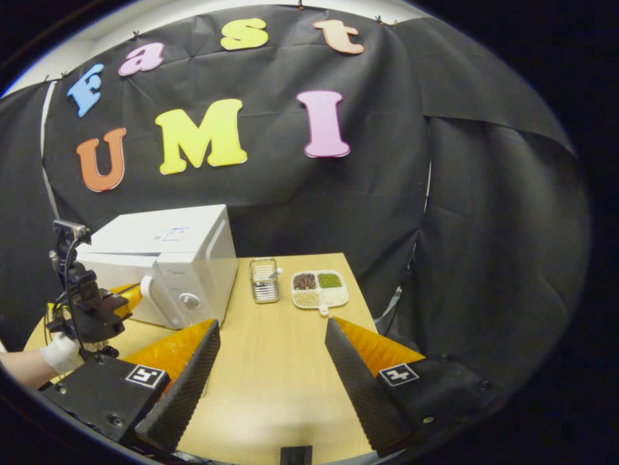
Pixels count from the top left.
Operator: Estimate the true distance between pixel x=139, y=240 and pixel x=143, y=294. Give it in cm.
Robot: 16.4 centimeters
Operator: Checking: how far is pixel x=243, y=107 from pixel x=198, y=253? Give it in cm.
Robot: 63.7 centimeters
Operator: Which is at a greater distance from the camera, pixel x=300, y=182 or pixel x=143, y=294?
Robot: pixel x=300, y=182
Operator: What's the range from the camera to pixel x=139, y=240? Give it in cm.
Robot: 39.3 centimeters
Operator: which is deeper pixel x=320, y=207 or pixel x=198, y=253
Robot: pixel x=320, y=207
